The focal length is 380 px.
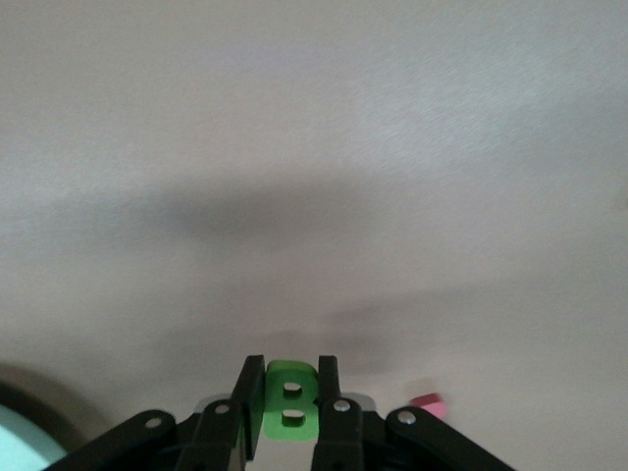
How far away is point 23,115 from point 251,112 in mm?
115

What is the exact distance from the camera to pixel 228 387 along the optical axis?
20.9 cm

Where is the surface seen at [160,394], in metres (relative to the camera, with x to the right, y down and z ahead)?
(-0.087, 0.088, 0.211)

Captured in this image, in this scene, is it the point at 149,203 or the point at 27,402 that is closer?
the point at 149,203

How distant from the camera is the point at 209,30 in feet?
0.577

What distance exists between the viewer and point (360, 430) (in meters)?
0.105

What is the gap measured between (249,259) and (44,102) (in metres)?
0.127

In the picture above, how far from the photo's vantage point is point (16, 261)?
20.1 cm

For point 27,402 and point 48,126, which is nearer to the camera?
point 48,126

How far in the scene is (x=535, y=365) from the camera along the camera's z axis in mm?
199

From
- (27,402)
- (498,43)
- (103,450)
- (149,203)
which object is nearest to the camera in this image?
(103,450)

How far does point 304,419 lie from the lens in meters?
0.145

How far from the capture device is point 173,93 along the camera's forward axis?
0.596 ft

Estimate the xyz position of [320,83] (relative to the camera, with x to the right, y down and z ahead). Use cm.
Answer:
(0.2, -7.2, 17.8)

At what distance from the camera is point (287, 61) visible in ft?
0.580

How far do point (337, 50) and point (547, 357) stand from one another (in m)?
0.188

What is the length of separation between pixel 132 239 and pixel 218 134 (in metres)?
0.071

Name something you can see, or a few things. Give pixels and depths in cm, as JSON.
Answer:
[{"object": "chunky bright green toy letter", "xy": [291, 398], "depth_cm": 14.4}]
